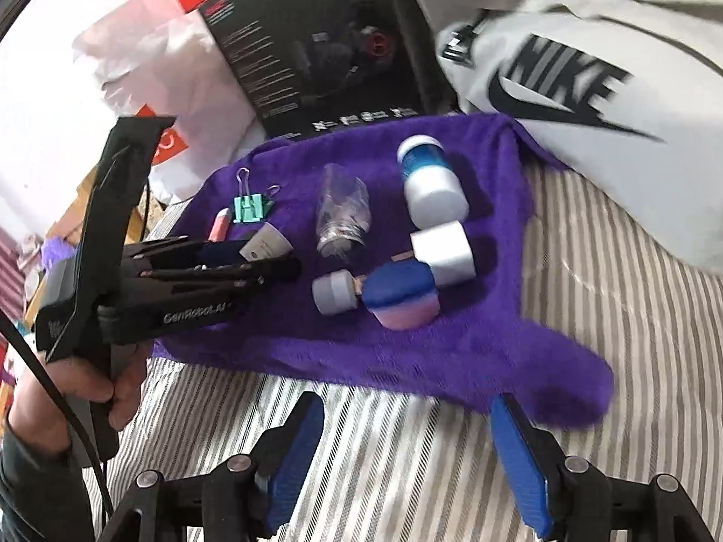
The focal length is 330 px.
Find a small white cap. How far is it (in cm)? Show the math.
Location: (333, 291)
Edge pixels: (330, 274), (339, 312)
Apparent size = √((339 − 330)² + (312 − 274)²) = 39 px
Actual size ≈ 2.3 cm
Distance = focal length × actual size / apparent size = 330 × 2.3 / 39 = 19.5 cm
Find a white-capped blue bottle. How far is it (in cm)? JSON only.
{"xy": [432, 187], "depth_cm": 18.4}
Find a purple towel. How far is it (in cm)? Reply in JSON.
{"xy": [479, 352], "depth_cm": 12.6}
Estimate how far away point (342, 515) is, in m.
0.140
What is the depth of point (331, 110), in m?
0.313
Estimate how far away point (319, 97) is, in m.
0.299
